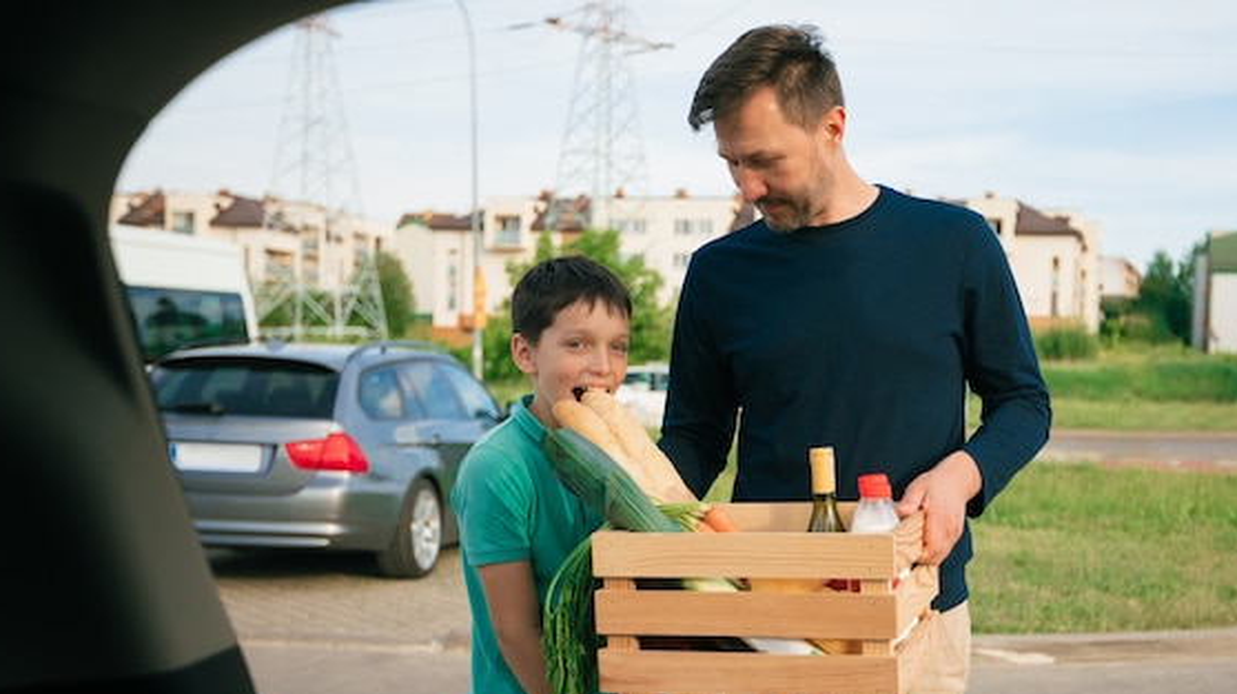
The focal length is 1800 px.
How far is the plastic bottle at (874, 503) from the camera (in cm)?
323.2
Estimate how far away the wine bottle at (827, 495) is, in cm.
338.1
